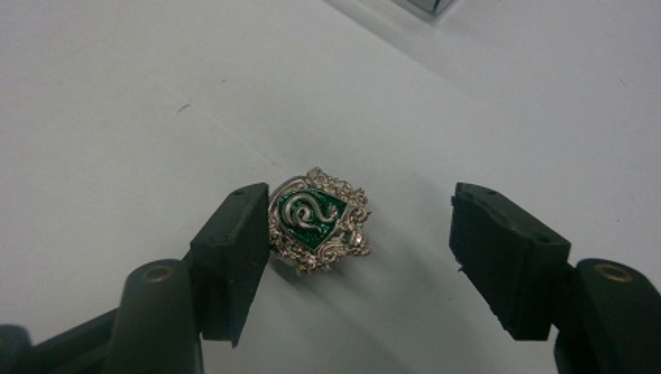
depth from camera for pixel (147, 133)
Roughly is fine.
Approximately 125 mm.
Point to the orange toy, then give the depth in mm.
I'd need a view that shows the orange toy, and this one doesn't.
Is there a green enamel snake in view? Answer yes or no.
Yes
